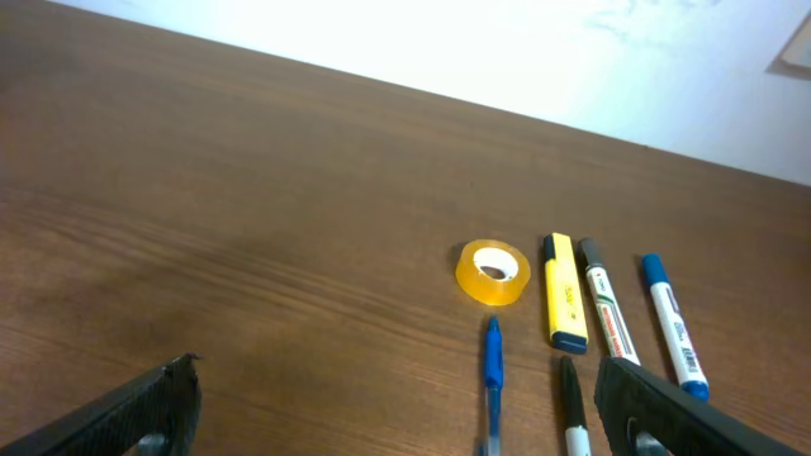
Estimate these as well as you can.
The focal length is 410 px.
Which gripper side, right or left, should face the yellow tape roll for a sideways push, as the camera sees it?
right
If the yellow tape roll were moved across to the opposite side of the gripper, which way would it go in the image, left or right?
left
